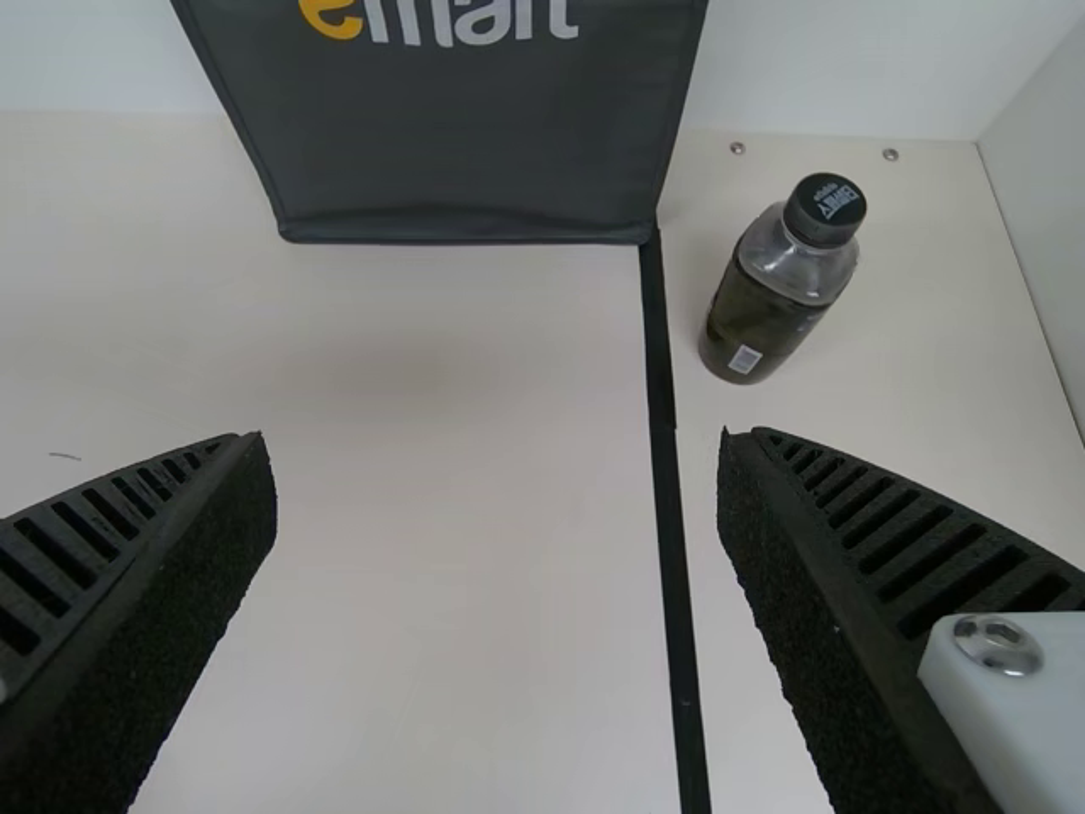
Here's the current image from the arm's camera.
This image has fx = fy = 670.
Prompt: is the black cap thinner than 0.023 meters across
Yes or no?
Response: No.

Prompt: Please check if the bottle's width goes beyond 0.1 meters. Yes or no?
Response: No.

Prompt: Tell me how far into the scene the black cap sits, measured from the camera. Roughly is fine. Answer in a sentence.
Response: That's 0.35 meters.

